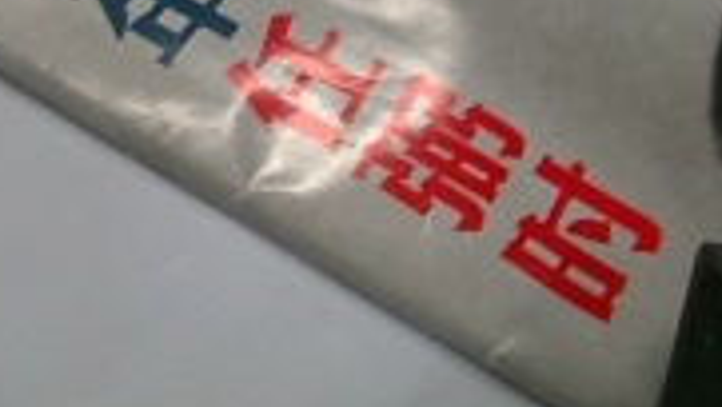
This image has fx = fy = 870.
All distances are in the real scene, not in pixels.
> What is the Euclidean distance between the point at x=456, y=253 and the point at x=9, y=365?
57 millimeters
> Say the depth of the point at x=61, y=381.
94 millimeters
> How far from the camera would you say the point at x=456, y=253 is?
113 millimeters
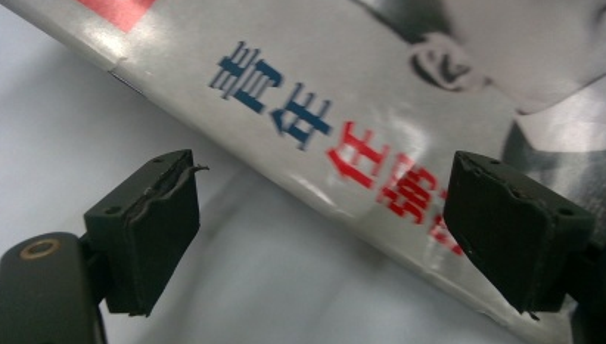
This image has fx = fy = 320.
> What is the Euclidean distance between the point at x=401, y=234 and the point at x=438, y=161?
26 millimeters
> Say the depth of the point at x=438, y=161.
98 millimeters
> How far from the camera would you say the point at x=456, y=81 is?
106 millimeters
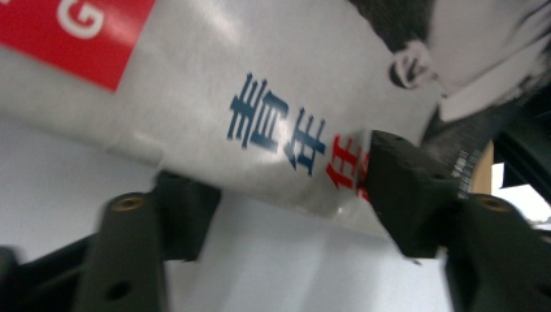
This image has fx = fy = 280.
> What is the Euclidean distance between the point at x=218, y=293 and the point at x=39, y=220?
66 millimeters
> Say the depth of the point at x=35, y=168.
96 millimeters
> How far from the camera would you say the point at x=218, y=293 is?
109 millimeters
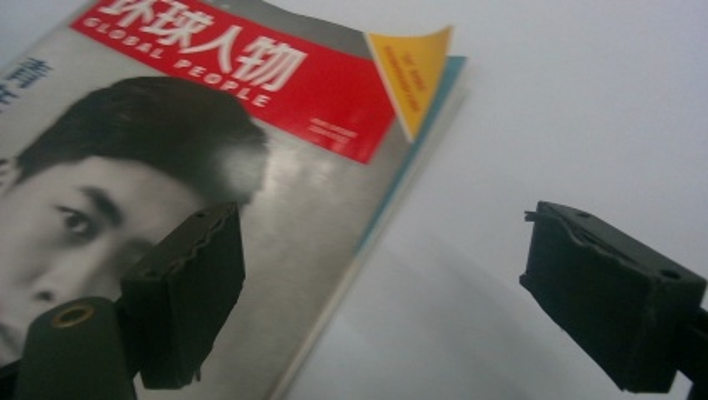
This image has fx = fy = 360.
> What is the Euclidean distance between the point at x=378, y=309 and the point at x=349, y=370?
21 millimeters
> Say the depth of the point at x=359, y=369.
116 millimeters
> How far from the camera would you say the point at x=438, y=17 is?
186 millimeters
